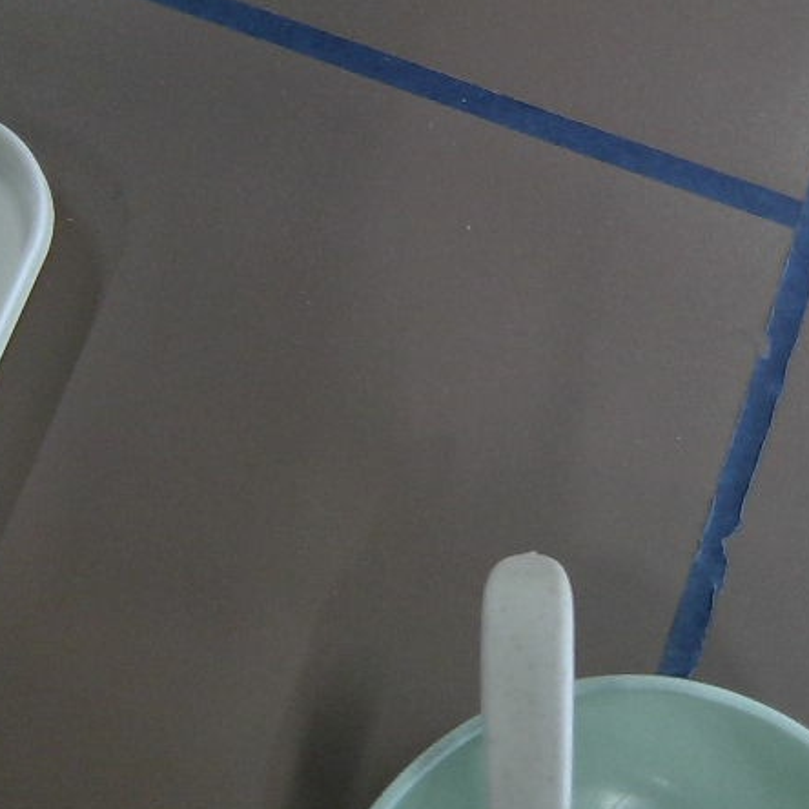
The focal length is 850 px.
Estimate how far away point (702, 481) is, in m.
0.242
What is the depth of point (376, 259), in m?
0.250
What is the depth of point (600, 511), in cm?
23.9
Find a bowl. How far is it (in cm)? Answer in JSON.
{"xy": [762, 760], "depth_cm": 20.0}
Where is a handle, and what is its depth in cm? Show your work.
Pixel: (529, 698)
Edges: (481, 706), (573, 706)
Size in the image = 573 - 481 = 92 px
Physical size ≈ 1.6 cm
Depth = focal length * physical size / size in the image = 850 * 1.6 / 92 = 14.8 cm
